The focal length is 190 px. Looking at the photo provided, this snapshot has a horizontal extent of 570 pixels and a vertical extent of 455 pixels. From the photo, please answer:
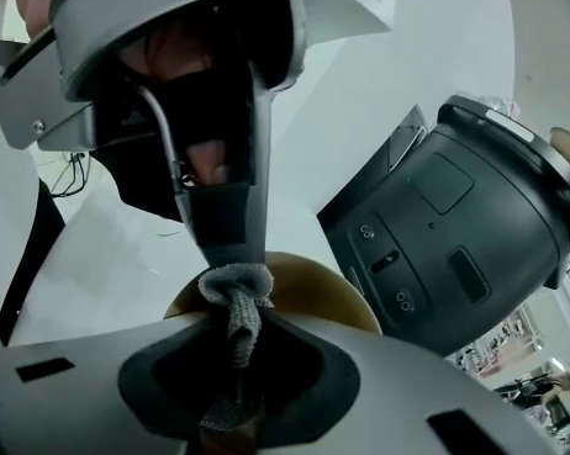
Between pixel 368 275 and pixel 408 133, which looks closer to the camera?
pixel 368 275

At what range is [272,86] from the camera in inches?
2.09

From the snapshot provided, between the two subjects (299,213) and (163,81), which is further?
(299,213)

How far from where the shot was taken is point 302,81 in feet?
1.076

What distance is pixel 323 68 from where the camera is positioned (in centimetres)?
29.4

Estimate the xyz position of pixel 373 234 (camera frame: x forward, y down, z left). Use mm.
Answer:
(564, 23, -269)

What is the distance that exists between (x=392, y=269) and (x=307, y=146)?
0.385 m

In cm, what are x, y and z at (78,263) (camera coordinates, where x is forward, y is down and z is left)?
(14.6, 5.1, 25.5)

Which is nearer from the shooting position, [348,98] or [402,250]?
[348,98]

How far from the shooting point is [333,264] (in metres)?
0.416

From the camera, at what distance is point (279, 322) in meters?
0.071

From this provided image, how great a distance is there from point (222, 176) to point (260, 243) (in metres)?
0.039

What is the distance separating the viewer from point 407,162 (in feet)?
1.792

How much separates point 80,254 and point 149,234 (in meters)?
0.104

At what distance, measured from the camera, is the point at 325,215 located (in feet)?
2.521

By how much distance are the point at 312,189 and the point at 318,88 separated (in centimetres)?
24.8

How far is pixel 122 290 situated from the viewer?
17.2 cm

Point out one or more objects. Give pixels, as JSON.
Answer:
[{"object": "bowl", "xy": [326, 295]}, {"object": "grey cloth", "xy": [236, 319]}]
